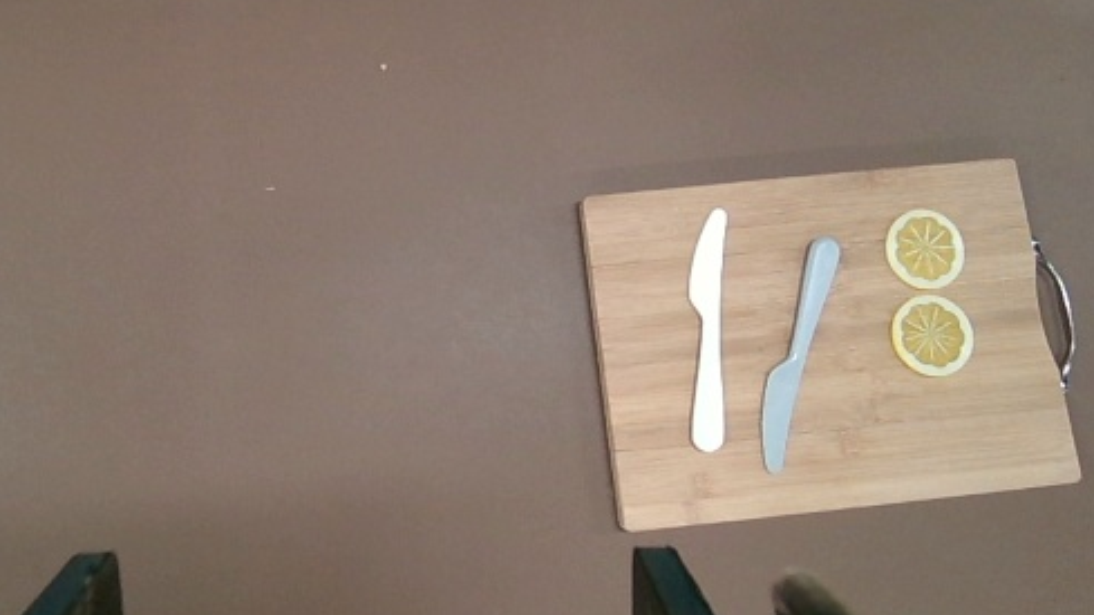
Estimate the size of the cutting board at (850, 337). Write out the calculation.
True size ≈ 32.7 cm
Edge pixels: (600, 365), (1040, 316)
Apparent size = √((1040 − 600)² + (365 − 316)²) = 443 px
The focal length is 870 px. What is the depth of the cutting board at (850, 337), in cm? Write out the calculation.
Distance from the camera = focal length × true size ÷ apparent size = 870 × 32.7 ÷ 443 = 64.2 cm
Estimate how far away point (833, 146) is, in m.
0.65
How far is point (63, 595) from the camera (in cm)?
13.1
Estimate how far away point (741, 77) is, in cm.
66.2
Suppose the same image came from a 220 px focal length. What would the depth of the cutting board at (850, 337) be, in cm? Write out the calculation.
Distance from the camera = focal length × true size ÷ apparent size = 220 × 32.7 ÷ 443 = 16.2 cm
